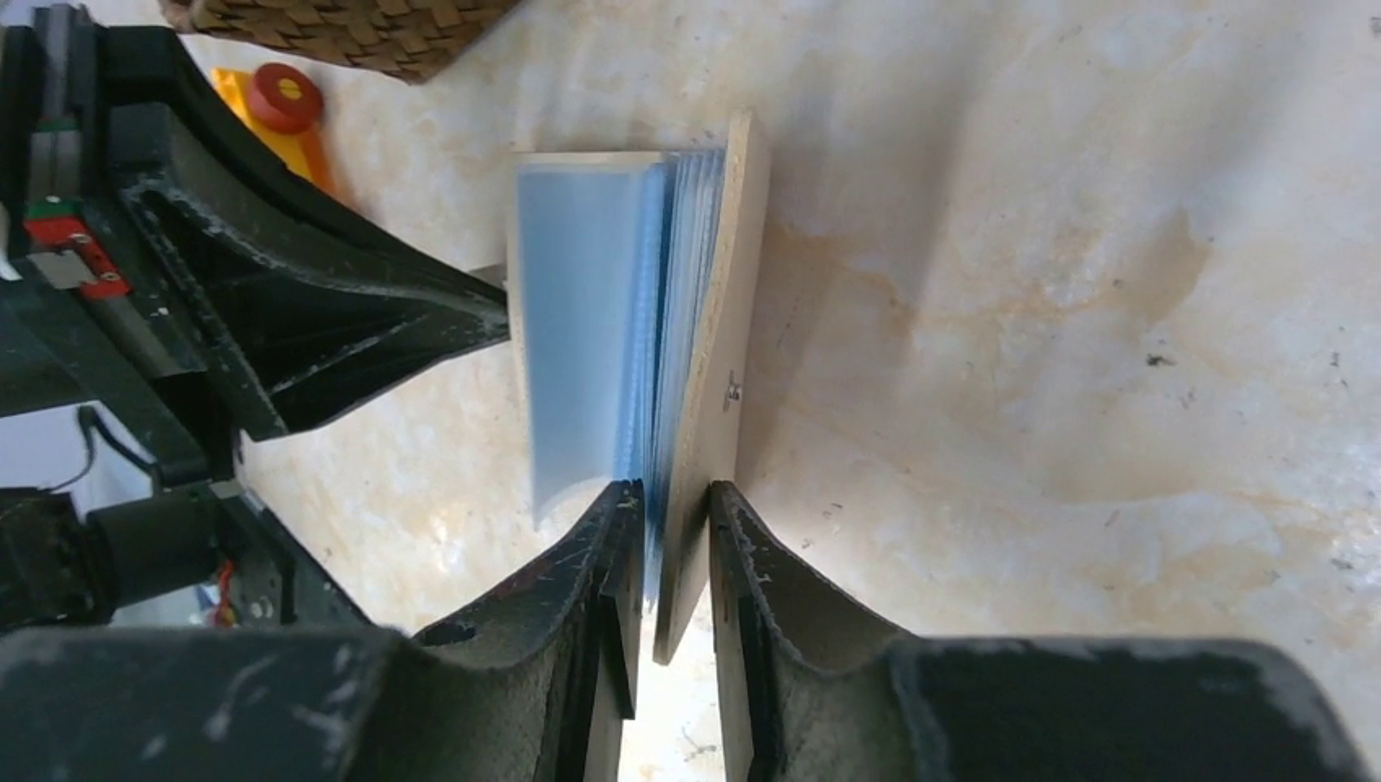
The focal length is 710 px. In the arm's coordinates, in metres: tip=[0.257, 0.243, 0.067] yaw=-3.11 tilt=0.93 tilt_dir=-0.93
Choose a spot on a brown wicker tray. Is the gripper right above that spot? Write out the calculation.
Brown wicker tray: at (399, 39)
Spot straight below the gripper: (796, 448)
Error right in the picture: about -0.132 m
Error up in the picture: about 0.122 m
Picture right, in the arm's axes = (cos(yaw), sin(yaw)) = (cos(-3.11), sin(-3.11)) = (-1.000, -0.032)
Picture up, in the arm's axes = (-sin(yaw), cos(yaw)) = (0.032, -1.000)
Move = error right * picture right + error up * picture up = -0.132 * (-1.000, -0.032) + 0.122 * (0.032, -1.000) = (0.136, -0.118) m
Target = tip + move = (0.257, 0.243) + (0.136, -0.118) = (0.393, 0.125) m
Length of the move = sqrt(0.136^2 + (-0.118)^2) = 0.180 m
Lined up (within 0.02 m)? 0.180 >= 0.02, so no
